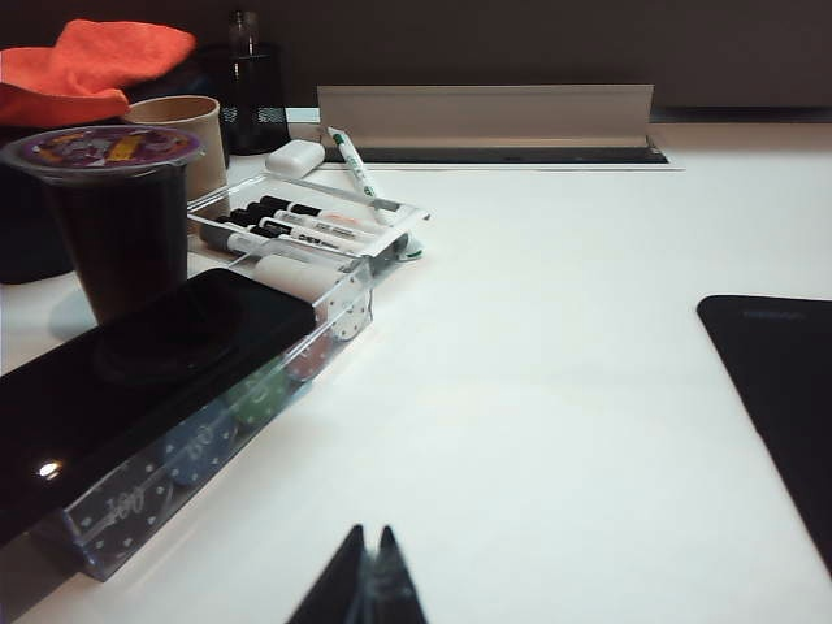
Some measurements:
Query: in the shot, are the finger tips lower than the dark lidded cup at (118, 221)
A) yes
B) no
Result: A
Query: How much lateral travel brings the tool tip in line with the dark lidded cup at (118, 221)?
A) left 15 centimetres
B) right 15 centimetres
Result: A
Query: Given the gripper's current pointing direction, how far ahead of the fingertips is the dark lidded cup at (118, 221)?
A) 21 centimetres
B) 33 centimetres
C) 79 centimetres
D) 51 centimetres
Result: A
